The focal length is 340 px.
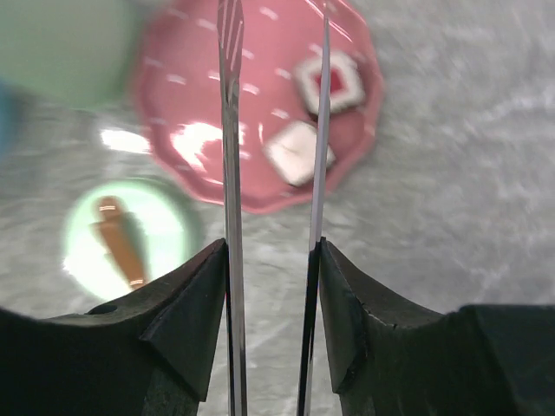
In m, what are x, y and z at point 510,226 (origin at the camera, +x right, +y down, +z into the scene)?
(0.193, 0.018, 0.288)

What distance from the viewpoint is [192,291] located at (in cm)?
9.5

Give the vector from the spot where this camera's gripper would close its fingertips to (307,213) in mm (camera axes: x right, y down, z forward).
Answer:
(25, -12, 142)

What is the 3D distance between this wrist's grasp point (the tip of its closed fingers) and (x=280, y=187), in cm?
13.5

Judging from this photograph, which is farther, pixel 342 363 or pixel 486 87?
pixel 486 87

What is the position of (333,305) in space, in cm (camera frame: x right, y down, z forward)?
(1.4, 2.9, 10.0)

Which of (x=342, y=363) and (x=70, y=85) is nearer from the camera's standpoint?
(x=342, y=363)

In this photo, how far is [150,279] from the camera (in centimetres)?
27.3

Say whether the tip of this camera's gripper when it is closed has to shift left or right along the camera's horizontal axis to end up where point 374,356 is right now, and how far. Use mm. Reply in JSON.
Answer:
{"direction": "right", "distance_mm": 20}

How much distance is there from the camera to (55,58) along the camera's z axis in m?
0.212

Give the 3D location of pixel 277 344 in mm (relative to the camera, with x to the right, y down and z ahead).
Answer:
(-5, 121, 296)

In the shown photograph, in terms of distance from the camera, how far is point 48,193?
29.7cm

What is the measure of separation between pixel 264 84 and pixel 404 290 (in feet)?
0.691

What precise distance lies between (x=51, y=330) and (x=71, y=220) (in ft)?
0.892

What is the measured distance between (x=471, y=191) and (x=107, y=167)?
1.027 ft

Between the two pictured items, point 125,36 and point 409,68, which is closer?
point 125,36

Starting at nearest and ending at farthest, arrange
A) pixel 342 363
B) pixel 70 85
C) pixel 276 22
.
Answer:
pixel 342 363, pixel 70 85, pixel 276 22

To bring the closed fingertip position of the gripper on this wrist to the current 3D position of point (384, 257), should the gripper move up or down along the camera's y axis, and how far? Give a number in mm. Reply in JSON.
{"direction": "down", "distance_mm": 26}

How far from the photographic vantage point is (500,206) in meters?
0.288

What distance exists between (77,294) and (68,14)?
22.3 cm

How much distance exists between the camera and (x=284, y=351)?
29.6cm

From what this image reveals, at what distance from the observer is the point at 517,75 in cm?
28.5

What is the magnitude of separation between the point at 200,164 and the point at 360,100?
137mm

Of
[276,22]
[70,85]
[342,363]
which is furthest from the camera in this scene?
[276,22]

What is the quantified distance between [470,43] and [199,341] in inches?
12.36

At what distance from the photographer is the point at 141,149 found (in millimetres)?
294

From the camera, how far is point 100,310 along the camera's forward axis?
0.247ft
